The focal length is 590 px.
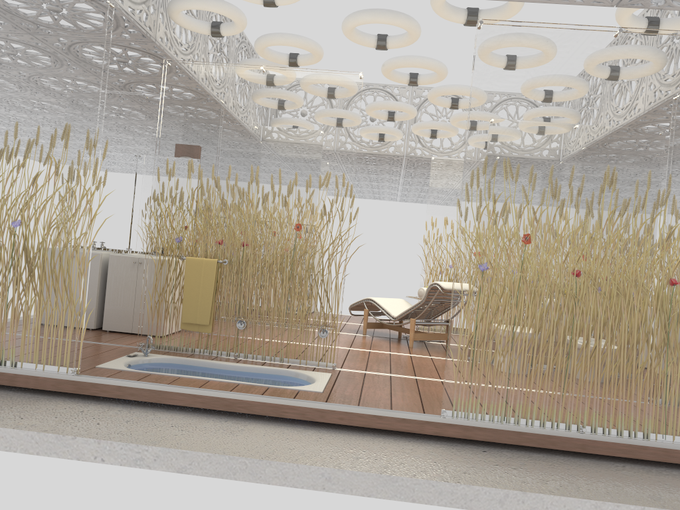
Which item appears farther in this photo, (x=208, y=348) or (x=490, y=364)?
(x=208, y=348)

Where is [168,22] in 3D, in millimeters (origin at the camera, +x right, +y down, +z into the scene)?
(-1655, -2244, 5676)

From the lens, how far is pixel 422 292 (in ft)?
22.6

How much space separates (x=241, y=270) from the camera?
17.1 ft

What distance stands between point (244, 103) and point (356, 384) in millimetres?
2625

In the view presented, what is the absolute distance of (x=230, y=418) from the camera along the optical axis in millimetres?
3949

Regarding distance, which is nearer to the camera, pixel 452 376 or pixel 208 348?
pixel 452 376

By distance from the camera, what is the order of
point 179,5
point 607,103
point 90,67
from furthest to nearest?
1. point 179,5
2. point 90,67
3. point 607,103

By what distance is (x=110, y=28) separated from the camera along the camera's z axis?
13.5 feet

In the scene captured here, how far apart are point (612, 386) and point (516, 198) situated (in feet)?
4.38

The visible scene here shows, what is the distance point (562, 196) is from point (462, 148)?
650cm

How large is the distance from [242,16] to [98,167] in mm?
2074

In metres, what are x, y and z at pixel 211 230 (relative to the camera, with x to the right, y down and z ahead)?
(-1.14, -0.22, 5.24)

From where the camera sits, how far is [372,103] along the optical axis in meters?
7.90

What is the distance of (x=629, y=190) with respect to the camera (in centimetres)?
374

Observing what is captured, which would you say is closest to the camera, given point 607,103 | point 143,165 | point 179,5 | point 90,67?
point 607,103

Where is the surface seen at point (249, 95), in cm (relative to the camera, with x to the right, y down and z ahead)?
(-80, -142, 522)

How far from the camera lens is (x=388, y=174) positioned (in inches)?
481

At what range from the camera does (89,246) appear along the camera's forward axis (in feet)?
13.3

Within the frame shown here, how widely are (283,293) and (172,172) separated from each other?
1473mm

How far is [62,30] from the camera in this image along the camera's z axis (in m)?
4.06

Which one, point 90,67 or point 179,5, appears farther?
point 179,5

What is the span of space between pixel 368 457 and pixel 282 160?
2.76m
